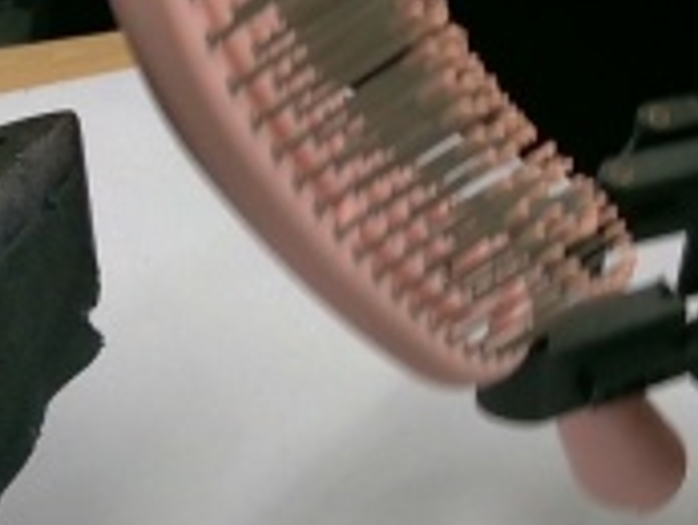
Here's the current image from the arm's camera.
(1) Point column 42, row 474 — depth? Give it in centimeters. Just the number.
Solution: 24.9
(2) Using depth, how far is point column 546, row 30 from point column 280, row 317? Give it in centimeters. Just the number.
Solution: 91.7
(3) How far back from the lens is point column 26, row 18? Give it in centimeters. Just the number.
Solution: 234.5
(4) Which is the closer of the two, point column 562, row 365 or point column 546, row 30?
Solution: point column 562, row 365
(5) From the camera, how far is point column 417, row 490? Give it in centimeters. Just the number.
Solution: 27.9
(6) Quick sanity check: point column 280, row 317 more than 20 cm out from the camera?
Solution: yes
